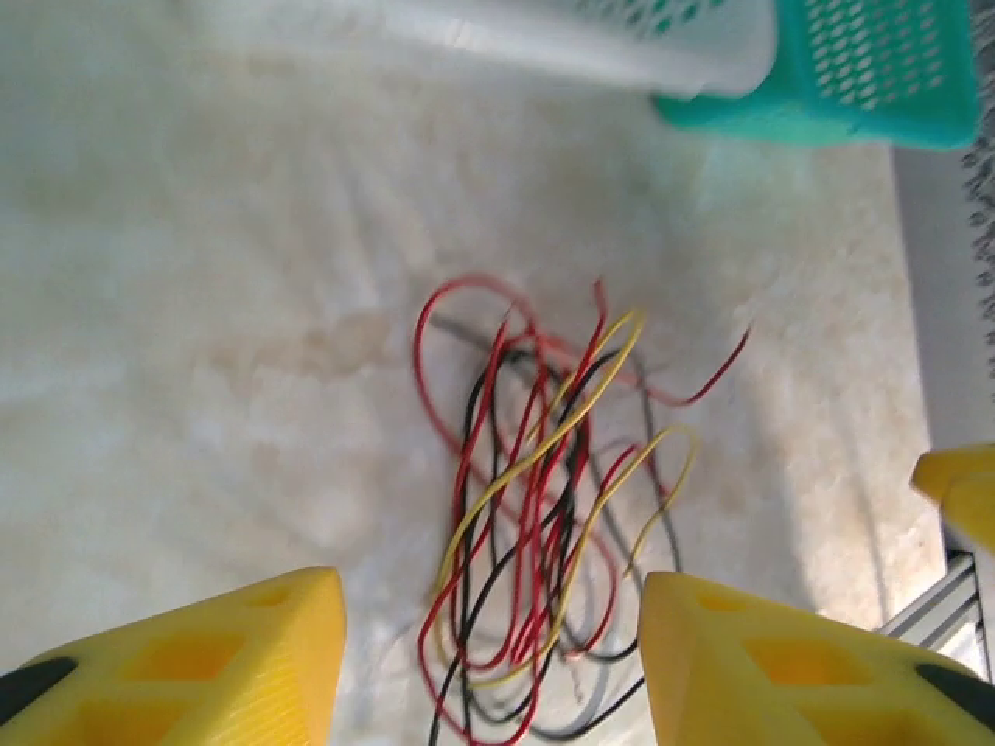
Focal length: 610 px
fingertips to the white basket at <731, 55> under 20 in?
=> Yes
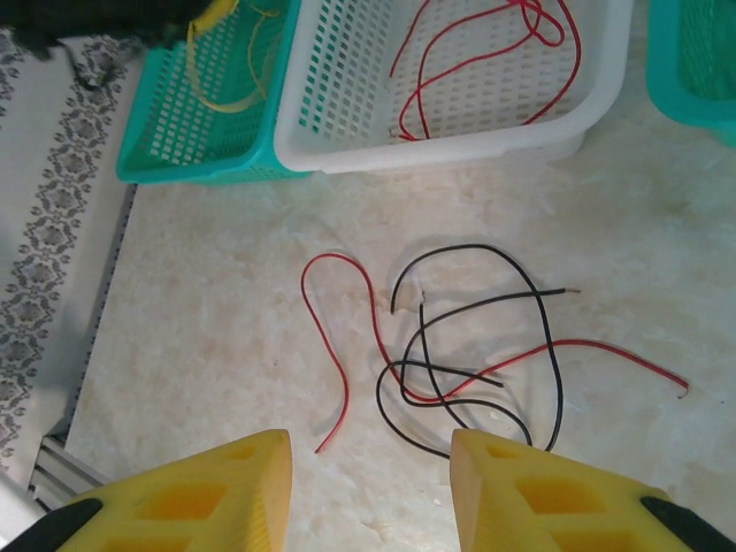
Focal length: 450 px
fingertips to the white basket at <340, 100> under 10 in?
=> No
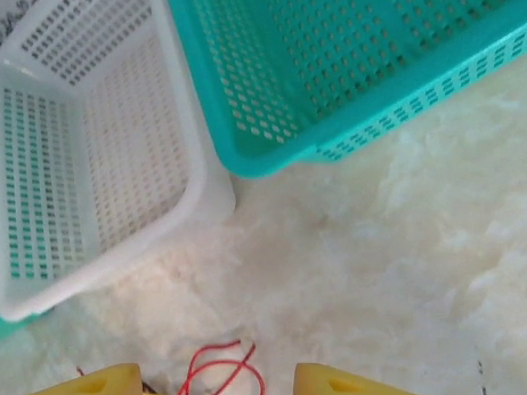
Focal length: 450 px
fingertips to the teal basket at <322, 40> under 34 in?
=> Yes
